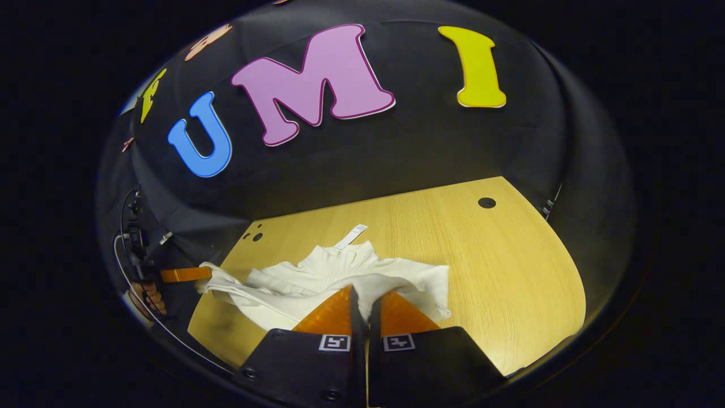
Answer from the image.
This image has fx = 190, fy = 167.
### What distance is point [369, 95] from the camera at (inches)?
~13.8 in

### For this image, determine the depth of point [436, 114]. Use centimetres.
~38.9 cm

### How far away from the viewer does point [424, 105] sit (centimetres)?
~37.2 cm

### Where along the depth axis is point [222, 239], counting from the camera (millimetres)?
~680 mm

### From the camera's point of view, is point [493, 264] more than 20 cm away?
yes

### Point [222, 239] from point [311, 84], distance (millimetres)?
~838 mm

